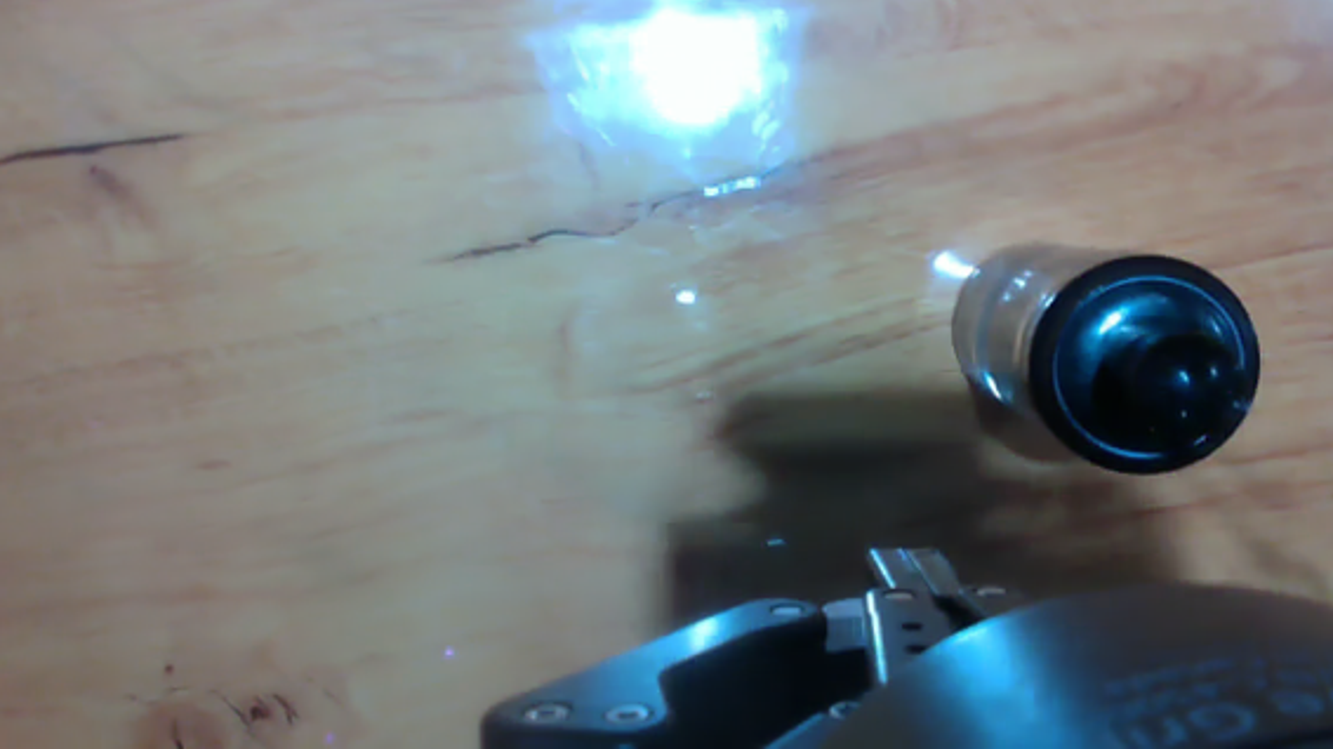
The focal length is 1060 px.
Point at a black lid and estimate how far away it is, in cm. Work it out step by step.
Location: (1145, 337)
Endpoints: (1144, 257), (1144, 472)
Apparent size = 472 − 257 = 215 px
Actual size ≈ 6.2 cm
Distance = focal length × actual size ÷ apparent size = 1060 × 6.2 ÷ 215 = 30.6 cm
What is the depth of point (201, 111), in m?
0.409
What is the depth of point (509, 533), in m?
0.430
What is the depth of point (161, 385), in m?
0.420
